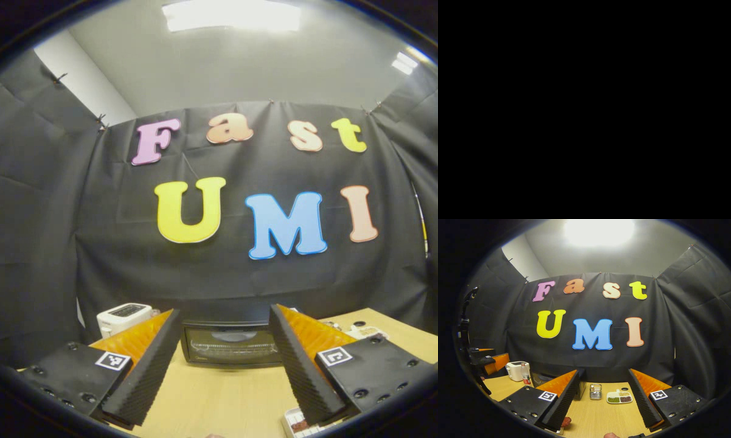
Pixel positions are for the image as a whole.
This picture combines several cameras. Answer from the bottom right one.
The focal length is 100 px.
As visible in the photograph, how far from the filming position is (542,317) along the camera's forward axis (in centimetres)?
96.7

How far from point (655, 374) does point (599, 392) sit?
53.4 cm

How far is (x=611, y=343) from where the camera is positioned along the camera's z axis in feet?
2.546

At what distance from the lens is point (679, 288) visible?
50.3 centimetres

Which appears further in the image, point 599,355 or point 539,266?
point 539,266

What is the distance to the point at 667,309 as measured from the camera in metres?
0.685

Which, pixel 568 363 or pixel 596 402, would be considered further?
pixel 568 363

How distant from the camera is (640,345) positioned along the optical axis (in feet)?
2.346

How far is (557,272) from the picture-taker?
2020 mm

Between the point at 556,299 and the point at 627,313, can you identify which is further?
the point at 556,299

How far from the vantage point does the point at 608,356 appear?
0.753m

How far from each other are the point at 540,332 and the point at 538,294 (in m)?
0.547

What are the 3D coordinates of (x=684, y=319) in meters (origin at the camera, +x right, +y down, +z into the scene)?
(0.811, -0.098, 0.484)

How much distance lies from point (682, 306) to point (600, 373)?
0.990 m

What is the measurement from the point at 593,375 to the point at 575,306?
728 millimetres

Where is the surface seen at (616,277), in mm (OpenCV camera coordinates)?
(351, -700, 965)

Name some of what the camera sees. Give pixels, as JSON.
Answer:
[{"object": "reddish food", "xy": [566, 421]}]

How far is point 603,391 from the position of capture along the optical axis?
1.774 ft
